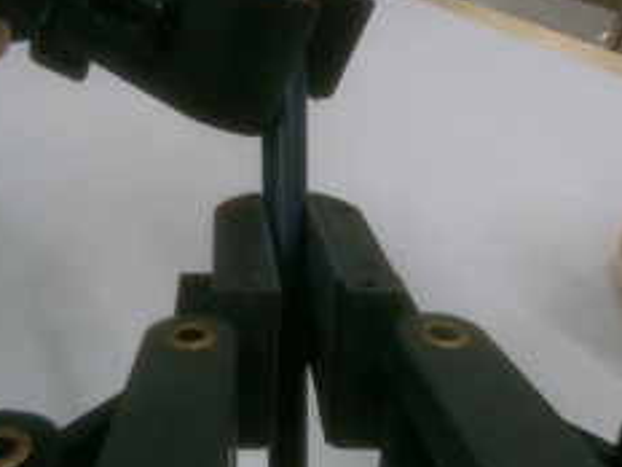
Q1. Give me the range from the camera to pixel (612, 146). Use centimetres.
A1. It's roughly 37.8 cm from the lens.

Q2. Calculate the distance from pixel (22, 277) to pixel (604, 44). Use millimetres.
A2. Estimated: 1558 mm.

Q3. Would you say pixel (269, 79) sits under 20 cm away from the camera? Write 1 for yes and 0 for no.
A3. 1

